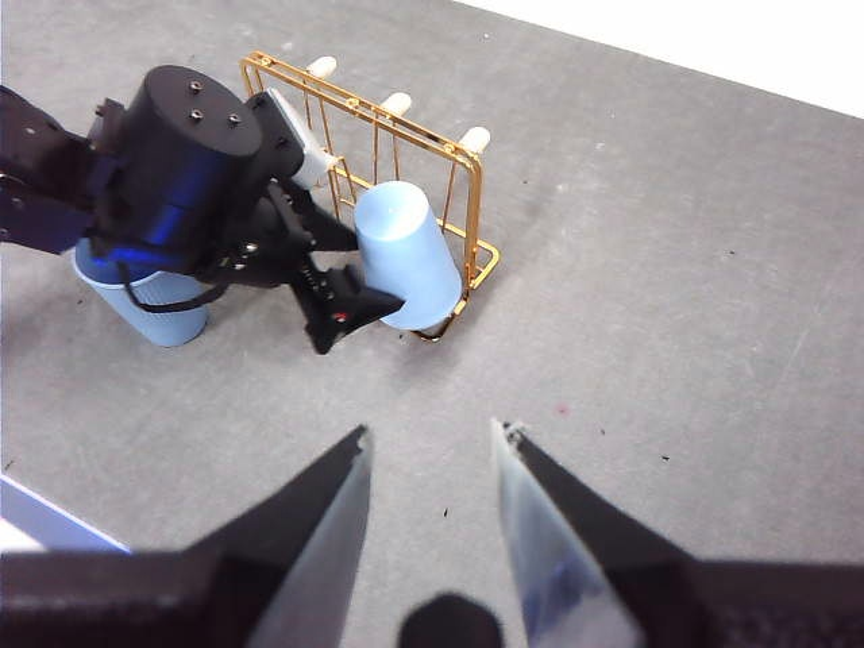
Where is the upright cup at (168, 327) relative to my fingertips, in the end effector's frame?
Move 229 millimetres to the left, 117 millimetres down and 360 millimetres forward.
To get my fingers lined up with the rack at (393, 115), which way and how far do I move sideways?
It comes to 33 millimetres to the left.
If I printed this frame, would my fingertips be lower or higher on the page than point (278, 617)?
The fingertips are higher in the frame.
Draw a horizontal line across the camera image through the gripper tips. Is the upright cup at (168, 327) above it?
Yes.
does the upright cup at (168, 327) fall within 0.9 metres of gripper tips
Yes
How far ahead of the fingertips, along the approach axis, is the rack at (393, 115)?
Something like 328 millimetres.
